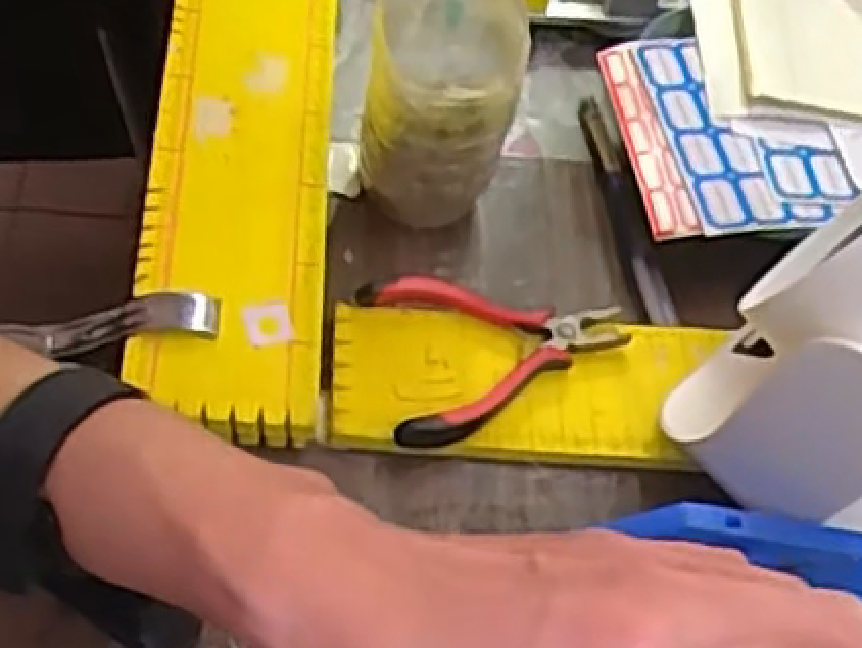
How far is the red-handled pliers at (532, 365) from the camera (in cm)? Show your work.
Edge pixels: (357, 297), (630, 336)
Real size across the view ≈ 12.1 cm
Size in pixels = √((630 − 357)² + (336 − 297)²) = 276 px
Focal length ≈ 1210 px
Depth = focal length × real size / size in pixels = 1210 × 12.1 / 276 = 53.0 cm
